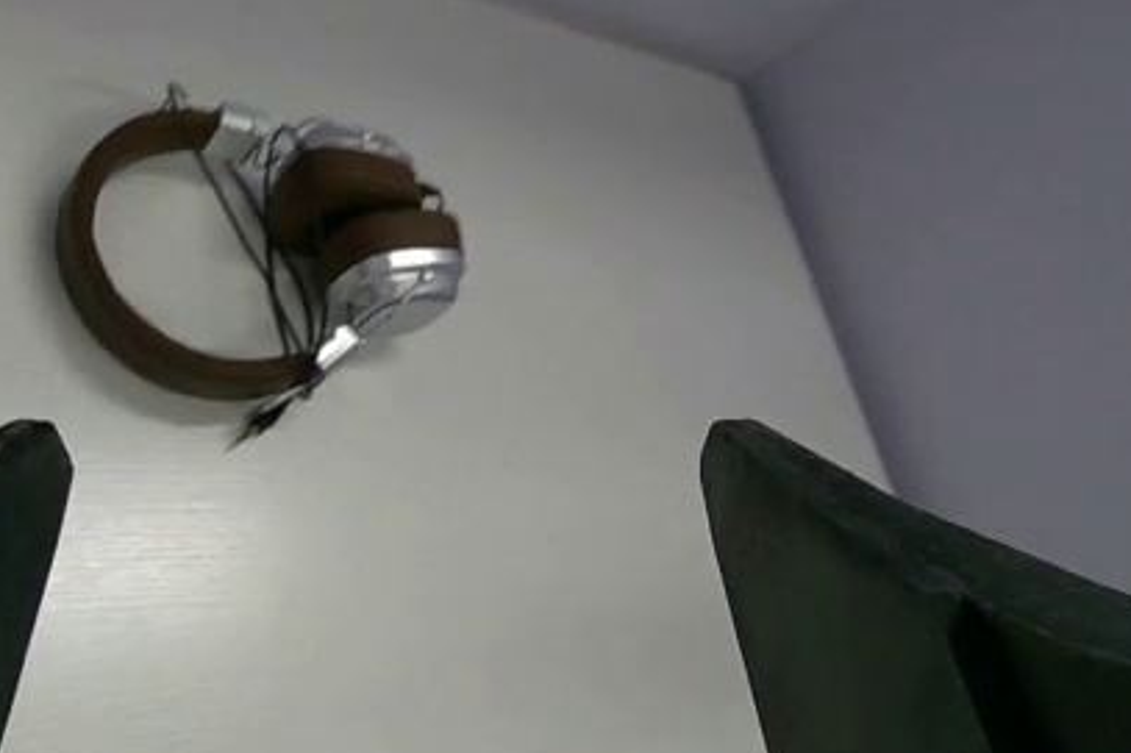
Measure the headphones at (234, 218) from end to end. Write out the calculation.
True size ≈ 15.4 cm
Endpoints: (162, 109), (333, 366)
Size in pixels = sqrt((333 - 162)^2 + (366 - 109)^2) = 309 px
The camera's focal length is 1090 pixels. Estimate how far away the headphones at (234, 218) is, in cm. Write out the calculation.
Depth = focal length * true size / size in pixels = 1090 * 15.4 / 309 = 54.3 cm
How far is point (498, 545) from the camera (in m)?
0.574
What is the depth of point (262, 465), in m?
0.510
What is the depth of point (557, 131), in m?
0.775
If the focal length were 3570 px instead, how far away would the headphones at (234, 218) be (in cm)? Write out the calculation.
Depth = focal length * true size / size in pixels = 3570 * 15.4 / 309 = 177.9 cm
